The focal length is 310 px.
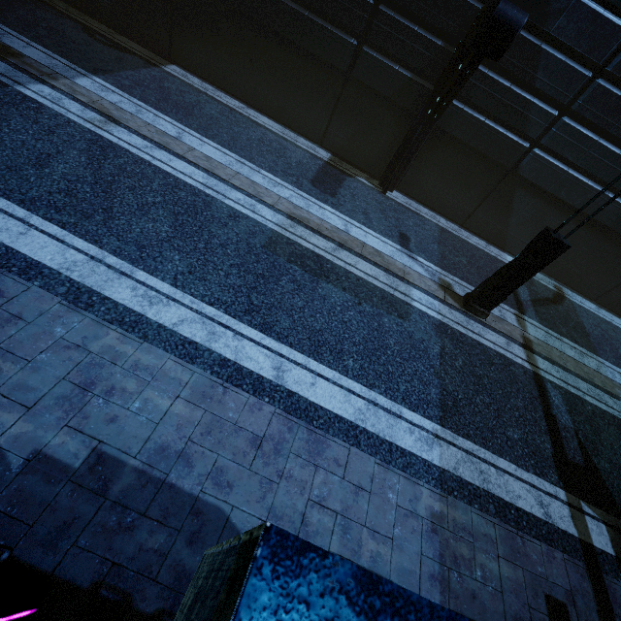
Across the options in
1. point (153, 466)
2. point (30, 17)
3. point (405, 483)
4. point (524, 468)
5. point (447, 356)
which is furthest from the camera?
point (30, 17)

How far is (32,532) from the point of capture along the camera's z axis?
288 centimetres

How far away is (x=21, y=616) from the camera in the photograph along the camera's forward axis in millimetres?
2029

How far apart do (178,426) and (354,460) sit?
2.47m

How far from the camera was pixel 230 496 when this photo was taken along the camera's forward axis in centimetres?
363

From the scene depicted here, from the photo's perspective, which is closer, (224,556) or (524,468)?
(224,556)

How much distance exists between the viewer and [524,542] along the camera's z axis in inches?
184

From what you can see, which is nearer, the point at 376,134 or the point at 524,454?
the point at 524,454

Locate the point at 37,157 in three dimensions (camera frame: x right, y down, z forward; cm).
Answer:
(-507, -284, 576)

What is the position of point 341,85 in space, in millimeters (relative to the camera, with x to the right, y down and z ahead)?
(977, -7184, 9930)

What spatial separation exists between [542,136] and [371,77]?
542 centimetres

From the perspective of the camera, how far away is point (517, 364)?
7.50 meters

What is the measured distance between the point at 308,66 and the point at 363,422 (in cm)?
1076

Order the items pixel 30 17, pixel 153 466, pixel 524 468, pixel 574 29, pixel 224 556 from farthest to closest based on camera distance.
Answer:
pixel 30 17, pixel 574 29, pixel 524 468, pixel 153 466, pixel 224 556

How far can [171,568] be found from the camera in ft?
10.1

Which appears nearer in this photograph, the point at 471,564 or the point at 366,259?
the point at 471,564

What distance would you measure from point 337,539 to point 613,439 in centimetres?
742

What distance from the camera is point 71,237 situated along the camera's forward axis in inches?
196

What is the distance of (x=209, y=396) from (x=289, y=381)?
1226mm

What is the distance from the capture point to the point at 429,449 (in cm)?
506

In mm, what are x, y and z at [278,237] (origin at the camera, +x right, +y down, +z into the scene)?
(-715, -1662, 7043)

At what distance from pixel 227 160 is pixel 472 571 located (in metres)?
9.57

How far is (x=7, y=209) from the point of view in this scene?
4.86m
